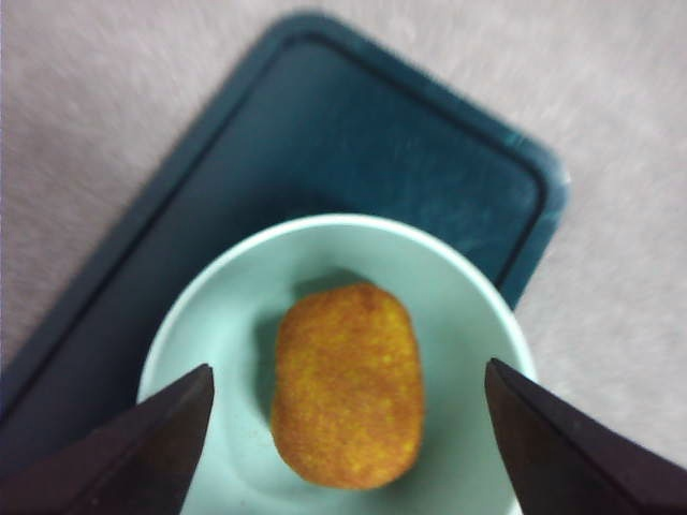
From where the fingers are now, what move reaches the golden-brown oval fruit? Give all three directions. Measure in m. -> 0.002 m to the left / 0.024 m down / 0.030 m forward.
